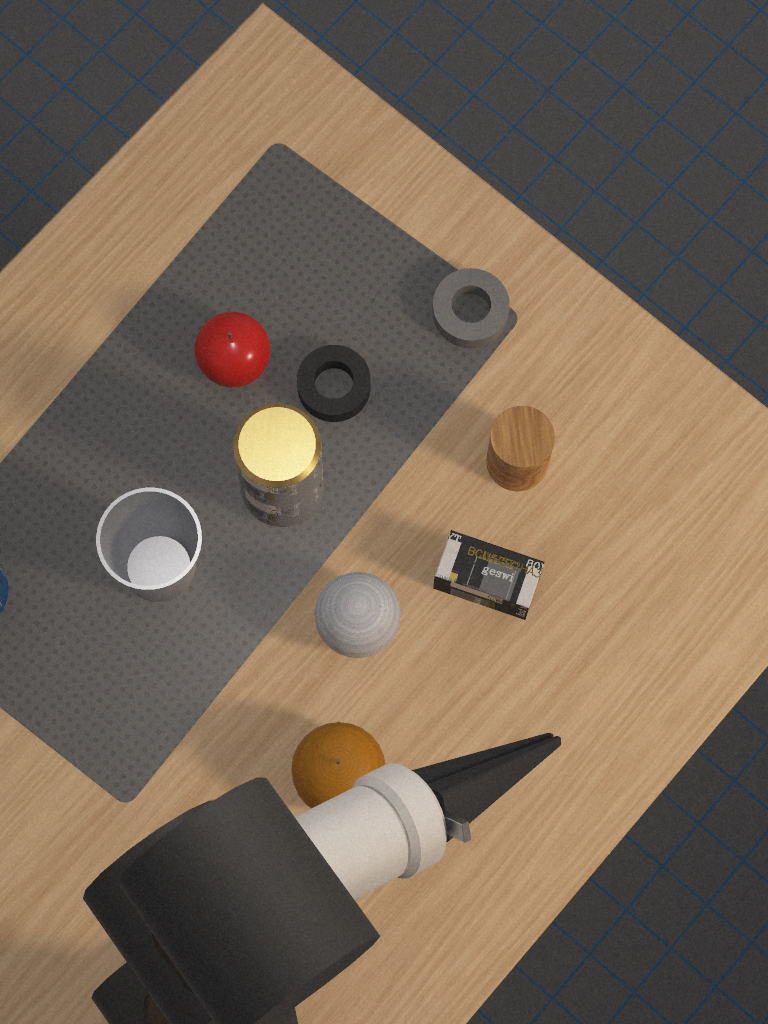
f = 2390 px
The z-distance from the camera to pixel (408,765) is 1.85 m.
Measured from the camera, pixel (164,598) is 1.86 m away.
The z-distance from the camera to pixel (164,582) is 1.88 m.
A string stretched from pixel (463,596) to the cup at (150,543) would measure 0.25 m.
